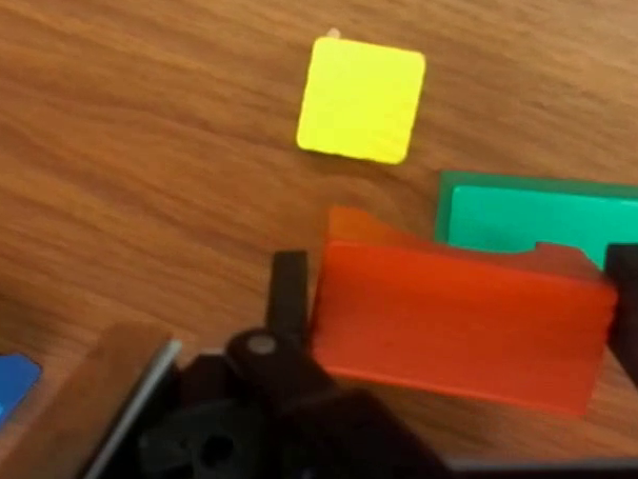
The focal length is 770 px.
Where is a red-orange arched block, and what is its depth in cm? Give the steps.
Pixel: (439, 318)
Edges: (449, 393), (473, 252)
Span in the image = sqrt((473 - 449)^2 + (393 - 252)^2) = 143 px
Actual span ≈ 3.0 cm
Distance = focal length * actual span / span in the image = 770 * 3.0 / 143 = 16.2 cm
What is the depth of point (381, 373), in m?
0.161
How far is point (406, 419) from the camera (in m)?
0.242
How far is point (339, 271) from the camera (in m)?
0.158
